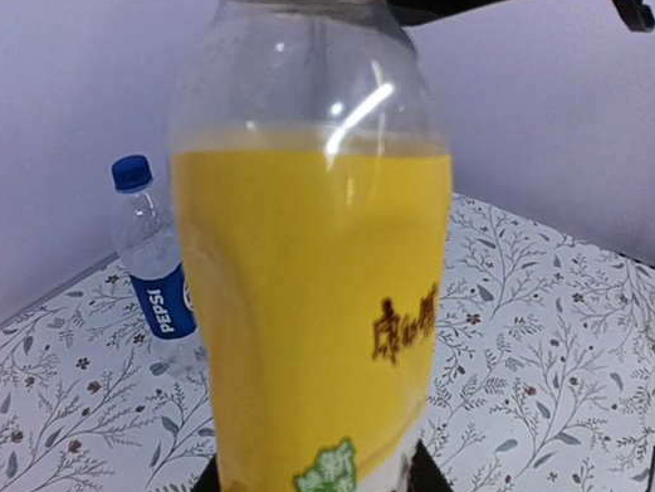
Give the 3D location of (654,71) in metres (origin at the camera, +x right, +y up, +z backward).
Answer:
(0.481, 0.246, -0.463)

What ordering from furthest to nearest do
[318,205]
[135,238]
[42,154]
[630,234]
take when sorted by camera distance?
1. [630,234]
2. [42,154]
3. [135,238]
4. [318,205]

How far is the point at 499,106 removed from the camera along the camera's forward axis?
25.41 inches

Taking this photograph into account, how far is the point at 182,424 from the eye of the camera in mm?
375

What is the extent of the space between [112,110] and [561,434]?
2.170 ft

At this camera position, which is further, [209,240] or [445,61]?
[445,61]

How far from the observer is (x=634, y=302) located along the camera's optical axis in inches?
19.30

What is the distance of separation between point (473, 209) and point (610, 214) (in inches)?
9.75

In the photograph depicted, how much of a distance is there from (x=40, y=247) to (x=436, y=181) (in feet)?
1.96

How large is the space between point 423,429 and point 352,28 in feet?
1.28

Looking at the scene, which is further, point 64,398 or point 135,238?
point 64,398

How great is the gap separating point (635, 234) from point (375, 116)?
0.77 meters

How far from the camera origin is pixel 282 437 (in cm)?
4.7

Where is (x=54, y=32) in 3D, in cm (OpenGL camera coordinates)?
(-33.0, 25.3, -39.8)

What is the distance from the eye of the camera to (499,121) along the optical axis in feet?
2.16

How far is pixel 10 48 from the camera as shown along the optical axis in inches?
14.30

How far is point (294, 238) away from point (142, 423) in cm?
41.3

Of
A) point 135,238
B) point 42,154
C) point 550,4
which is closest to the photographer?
point 135,238

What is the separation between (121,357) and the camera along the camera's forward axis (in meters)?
0.43

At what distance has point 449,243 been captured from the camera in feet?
1.98

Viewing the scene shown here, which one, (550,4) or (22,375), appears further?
(550,4)

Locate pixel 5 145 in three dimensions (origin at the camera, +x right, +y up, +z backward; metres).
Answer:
(-0.389, 0.116, -0.407)

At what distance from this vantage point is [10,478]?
0.980 feet
